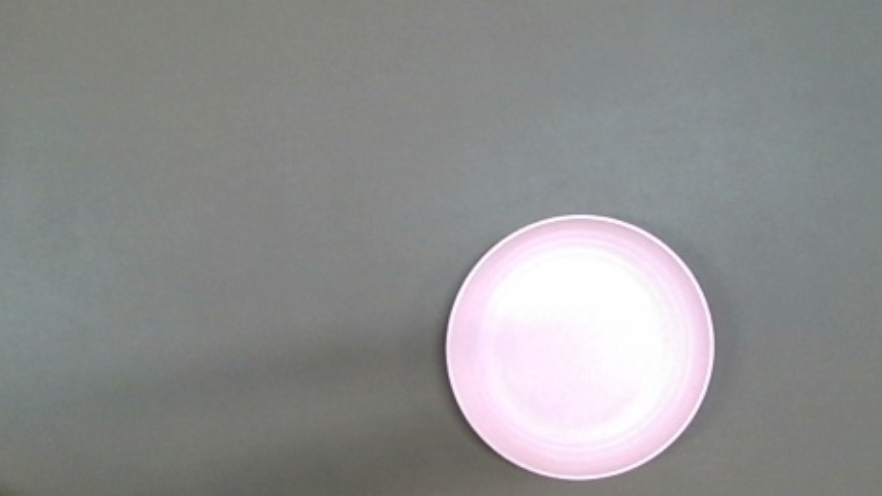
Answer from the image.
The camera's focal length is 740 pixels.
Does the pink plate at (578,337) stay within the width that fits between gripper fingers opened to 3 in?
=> No
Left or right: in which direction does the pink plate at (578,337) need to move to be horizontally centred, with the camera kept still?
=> Left
